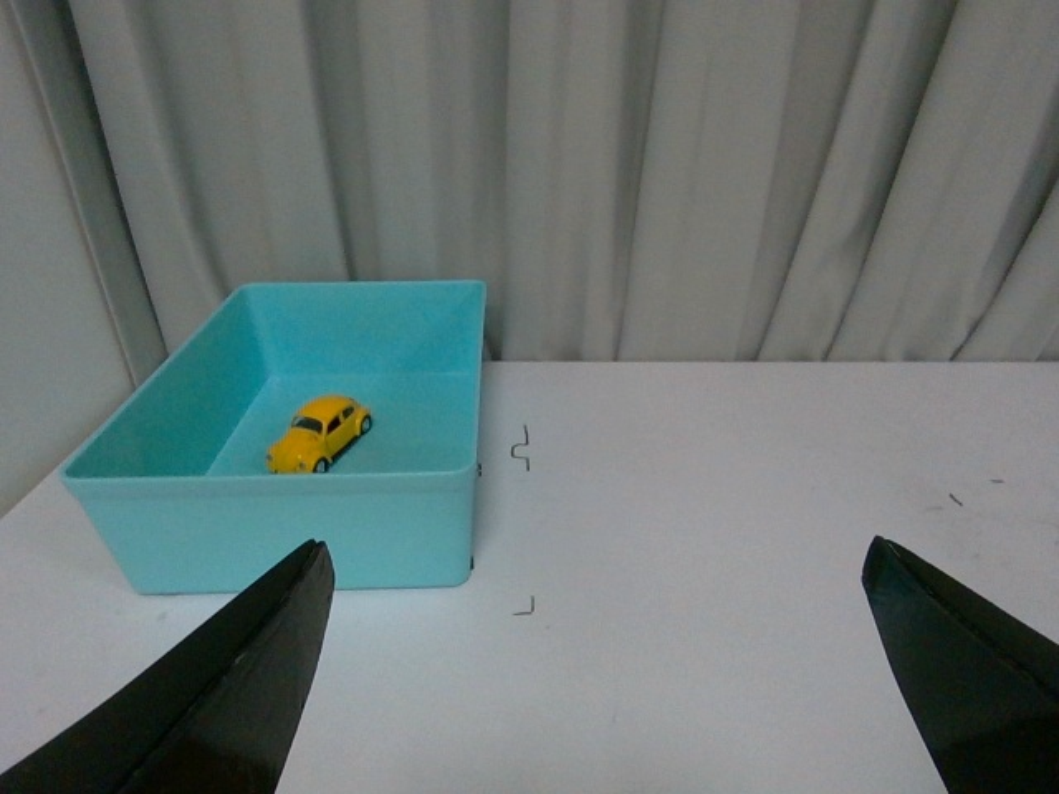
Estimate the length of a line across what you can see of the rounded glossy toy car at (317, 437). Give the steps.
Real size ≈ 4.4 cm
Opposite edges: (296, 415), (336, 457)
Apparent size = sqrt((336 - 296)^2 + (457 - 415)^2) = 58 px
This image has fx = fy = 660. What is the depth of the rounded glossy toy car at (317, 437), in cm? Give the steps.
Depth = focal length * real size / apparent size = 660 * 4.4 / 58 = 50.1 cm
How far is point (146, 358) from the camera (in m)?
0.637
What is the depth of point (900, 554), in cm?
9.3
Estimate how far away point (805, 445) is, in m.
0.585
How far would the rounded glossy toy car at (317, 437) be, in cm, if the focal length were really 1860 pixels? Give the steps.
Depth = focal length * real size / apparent size = 1860 * 4.4 / 58 = 141.1 cm
